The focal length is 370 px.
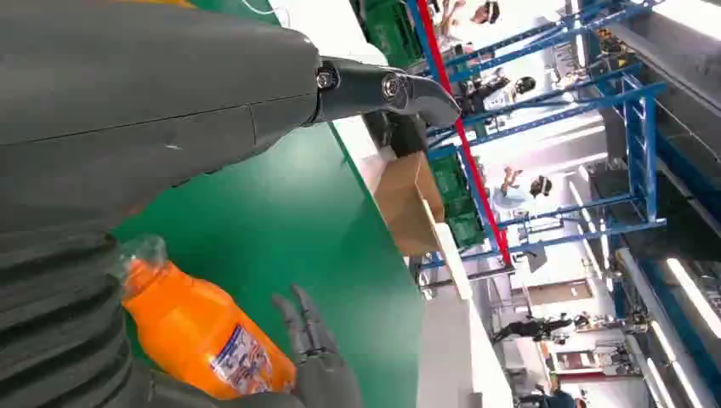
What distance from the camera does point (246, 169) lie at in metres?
0.536

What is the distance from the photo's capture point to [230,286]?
451 mm
